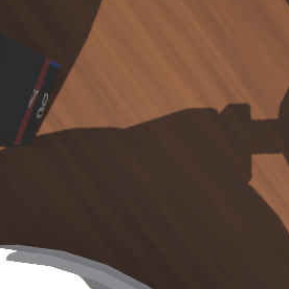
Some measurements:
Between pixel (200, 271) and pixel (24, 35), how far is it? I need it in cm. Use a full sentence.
The distance of pixel (24, 35) from pixel (200, 271) is about 10.9 cm.

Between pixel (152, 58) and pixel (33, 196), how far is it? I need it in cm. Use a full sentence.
The distance of pixel (33, 196) from pixel (152, 58) is about 6.8 cm.

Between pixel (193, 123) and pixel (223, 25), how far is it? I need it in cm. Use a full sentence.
The distance of pixel (223, 25) from pixel (193, 123) is about 3.8 cm.

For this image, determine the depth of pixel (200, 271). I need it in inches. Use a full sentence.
Measured from the camera, pixel (200, 271) is 7.3 in away.

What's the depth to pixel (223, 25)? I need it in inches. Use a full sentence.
Pixel (223, 25) has a depth from the camera of 7.2 in.

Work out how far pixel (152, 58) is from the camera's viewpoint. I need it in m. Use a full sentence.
From where the picture was taken, pixel (152, 58) is about 0.186 m away.

